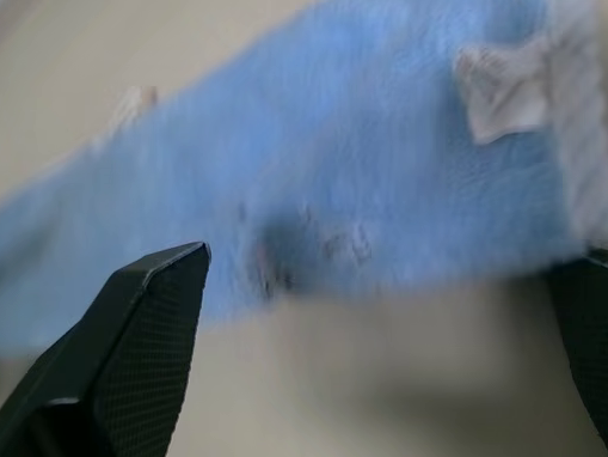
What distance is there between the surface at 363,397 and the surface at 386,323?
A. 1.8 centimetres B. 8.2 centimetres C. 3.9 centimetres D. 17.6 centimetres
A.

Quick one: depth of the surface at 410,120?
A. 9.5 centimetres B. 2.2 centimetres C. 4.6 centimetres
A.

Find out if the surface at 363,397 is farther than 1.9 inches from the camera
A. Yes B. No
A.

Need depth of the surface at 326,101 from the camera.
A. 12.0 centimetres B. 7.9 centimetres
A.

